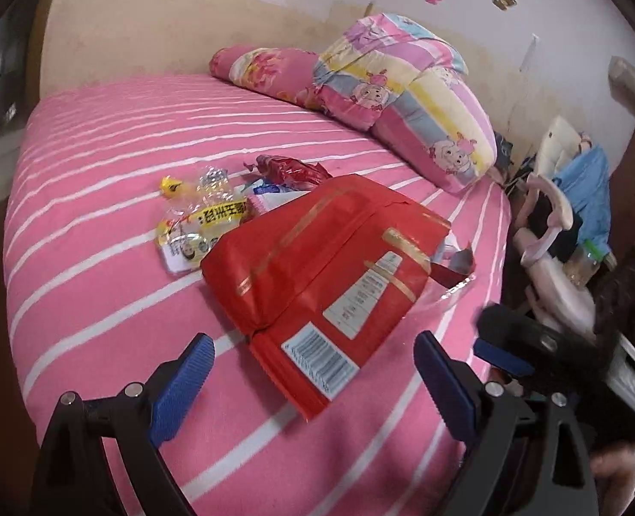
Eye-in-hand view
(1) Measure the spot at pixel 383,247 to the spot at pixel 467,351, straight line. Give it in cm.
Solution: Roughly 20.9cm.
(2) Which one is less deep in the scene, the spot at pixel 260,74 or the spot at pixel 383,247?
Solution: The spot at pixel 383,247.
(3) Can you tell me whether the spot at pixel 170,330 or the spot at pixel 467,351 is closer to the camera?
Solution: The spot at pixel 170,330.
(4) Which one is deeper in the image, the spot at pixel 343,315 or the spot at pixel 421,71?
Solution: The spot at pixel 421,71.
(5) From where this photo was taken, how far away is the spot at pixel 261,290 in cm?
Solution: Roughly 15.6cm.
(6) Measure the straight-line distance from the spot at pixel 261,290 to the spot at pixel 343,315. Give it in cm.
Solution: Roughly 5.2cm.
